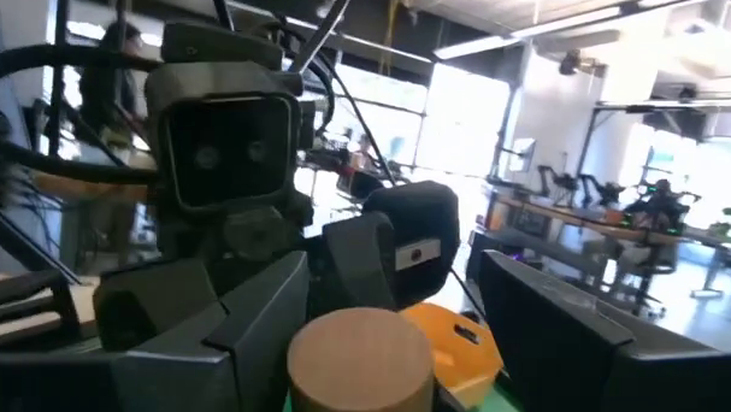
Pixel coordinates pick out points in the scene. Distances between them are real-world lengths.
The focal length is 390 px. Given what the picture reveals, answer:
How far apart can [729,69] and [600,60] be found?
1.248 m

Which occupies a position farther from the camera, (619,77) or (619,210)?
(619,77)

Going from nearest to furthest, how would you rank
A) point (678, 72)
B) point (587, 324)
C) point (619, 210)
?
point (587, 324)
point (619, 210)
point (678, 72)

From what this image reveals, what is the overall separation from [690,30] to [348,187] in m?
3.429

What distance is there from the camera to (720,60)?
3.890 metres

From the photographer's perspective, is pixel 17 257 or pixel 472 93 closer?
pixel 17 257

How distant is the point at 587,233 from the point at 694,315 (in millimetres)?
1366

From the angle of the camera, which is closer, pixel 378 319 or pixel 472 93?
pixel 378 319

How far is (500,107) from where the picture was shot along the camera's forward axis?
460.9 cm

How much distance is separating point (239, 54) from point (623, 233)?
3.220 metres

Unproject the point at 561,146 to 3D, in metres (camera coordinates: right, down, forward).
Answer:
(2.090, -0.635, 4.129)

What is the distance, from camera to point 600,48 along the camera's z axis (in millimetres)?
4205

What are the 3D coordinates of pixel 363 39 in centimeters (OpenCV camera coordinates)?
(-2.5, -175.2, 408.3)

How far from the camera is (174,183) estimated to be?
0.142 meters

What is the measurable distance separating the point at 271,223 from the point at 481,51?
193.73 inches

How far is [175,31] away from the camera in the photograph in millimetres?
184

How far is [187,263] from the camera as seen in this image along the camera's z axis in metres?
0.120

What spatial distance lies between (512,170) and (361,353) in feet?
13.885

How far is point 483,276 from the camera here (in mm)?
103

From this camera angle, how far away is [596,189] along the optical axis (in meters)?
3.339

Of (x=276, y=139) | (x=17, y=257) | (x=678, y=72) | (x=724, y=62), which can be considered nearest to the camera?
(x=276, y=139)

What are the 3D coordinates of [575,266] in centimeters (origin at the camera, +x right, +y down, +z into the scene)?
(168.6, 48.9, 312.3)

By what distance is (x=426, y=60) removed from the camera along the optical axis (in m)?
4.359
